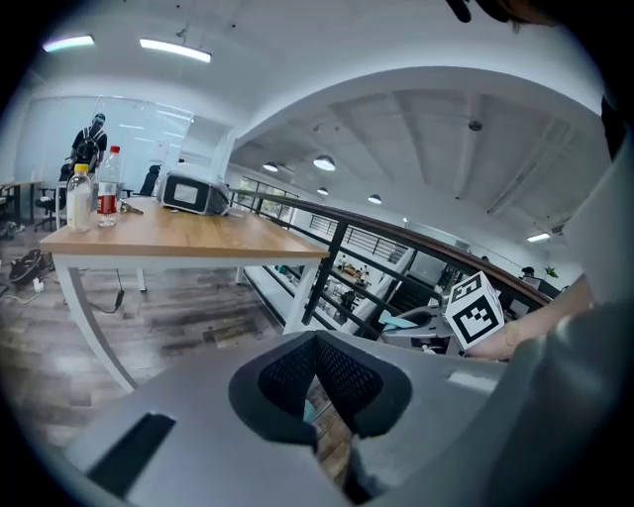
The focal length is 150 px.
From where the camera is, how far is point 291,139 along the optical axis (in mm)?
4459

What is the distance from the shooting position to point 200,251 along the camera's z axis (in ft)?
1.12

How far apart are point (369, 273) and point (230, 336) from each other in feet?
19.63

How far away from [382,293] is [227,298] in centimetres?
384.5

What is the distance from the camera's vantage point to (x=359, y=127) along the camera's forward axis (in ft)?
10.02

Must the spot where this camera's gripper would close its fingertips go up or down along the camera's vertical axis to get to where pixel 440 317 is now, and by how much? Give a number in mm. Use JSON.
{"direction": "down", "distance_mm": 47}

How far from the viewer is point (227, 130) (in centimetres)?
274.4

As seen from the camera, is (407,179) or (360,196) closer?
(407,179)

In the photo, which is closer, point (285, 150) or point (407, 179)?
point (407, 179)

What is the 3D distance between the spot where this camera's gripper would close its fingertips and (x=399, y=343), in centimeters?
18.3

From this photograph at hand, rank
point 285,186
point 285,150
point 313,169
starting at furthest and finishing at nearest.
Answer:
point 285,186 → point 313,169 → point 285,150

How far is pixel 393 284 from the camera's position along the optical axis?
421.5 cm

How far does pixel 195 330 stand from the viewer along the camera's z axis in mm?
803

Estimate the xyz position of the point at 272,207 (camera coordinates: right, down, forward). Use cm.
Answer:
(-223.9, -248.6, 741.8)

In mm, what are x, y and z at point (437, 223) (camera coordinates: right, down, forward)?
(4584, -1212, 4707)

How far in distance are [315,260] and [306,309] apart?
1.954 feet

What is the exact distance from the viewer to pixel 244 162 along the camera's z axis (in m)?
5.23

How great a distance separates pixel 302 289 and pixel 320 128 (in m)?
4.37

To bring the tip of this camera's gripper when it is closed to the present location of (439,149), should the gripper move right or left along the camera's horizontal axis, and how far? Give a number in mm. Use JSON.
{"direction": "right", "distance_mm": 2975}

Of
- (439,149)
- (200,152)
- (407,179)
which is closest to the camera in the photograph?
(439,149)

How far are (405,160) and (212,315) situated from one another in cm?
560.4

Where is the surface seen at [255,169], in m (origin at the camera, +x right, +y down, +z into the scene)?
(-2.609, -3.666, 5.653)

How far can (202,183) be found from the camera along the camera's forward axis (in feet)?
1.93

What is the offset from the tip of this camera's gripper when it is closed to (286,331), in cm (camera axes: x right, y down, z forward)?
(-19.3, 42.8, 76.8)

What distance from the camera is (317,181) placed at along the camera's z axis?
6851 millimetres

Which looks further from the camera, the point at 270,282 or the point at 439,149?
the point at 439,149

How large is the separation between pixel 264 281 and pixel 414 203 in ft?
19.89
